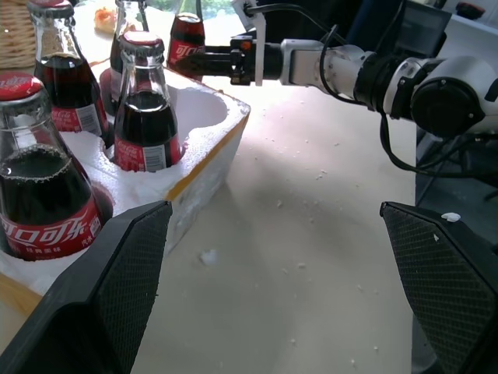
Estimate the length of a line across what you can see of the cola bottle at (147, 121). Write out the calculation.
Physical span ≈ 9.7 cm
Edge pixels: (147, 32), (147, 171)
Span in pixels = 171 - 32 = 139 px
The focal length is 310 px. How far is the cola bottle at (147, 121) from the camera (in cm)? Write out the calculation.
Depth = focal length * physical span / span in pixels = 310 * 9.7 / 139 = 21.6 cm
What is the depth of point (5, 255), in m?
0.164
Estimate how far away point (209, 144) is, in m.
0.272
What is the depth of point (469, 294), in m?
0.063
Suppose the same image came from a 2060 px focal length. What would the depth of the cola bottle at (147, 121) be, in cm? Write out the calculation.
Depth = focal length * physical span / span in pixels = 2060 * 9.7 / 139 = 143.8 cm
